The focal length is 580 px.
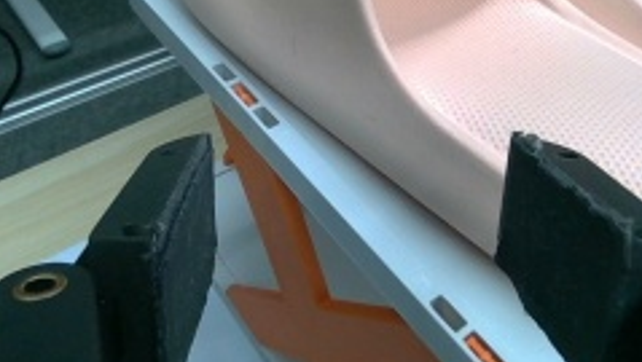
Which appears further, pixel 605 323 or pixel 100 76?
pixel 100 76

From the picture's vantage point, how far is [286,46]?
0.180 m

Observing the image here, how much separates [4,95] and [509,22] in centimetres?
138.7

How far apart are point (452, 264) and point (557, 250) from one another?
7.6 centimetres

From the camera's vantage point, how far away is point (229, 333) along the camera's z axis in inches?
12.68

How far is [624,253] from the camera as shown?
0.072 metres

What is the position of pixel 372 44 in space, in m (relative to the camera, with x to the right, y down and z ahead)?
(0.014, -0.038, 0.158)

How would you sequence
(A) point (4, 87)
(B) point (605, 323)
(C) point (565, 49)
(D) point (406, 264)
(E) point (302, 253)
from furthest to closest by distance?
(A) point (4, 87) → (E) point (302, 253) → (C) point (565, 49) → (D) point (406, 264) → (B) point (605, 323)

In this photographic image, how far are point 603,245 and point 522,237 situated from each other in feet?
0.065

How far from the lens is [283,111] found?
19.1 centimetres

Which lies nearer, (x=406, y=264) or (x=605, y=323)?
(x=605, y=323)

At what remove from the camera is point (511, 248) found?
98 mm

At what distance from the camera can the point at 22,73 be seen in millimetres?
1361

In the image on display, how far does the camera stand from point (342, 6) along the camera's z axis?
6.34 inches

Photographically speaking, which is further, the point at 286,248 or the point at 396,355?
the point at 286,248

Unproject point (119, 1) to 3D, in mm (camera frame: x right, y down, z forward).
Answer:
(-559, -499, 1566)

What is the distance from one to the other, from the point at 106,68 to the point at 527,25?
4.493ft

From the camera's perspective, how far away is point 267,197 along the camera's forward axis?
8.16 inches

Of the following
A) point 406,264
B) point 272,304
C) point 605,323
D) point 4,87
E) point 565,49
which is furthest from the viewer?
point 4,87

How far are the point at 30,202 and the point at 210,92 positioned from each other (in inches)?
9.64

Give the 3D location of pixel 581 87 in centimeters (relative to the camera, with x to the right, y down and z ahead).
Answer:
(7.4, -2.7, 16.6)

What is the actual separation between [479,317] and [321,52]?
86mm

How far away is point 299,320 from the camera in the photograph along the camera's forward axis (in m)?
0.238
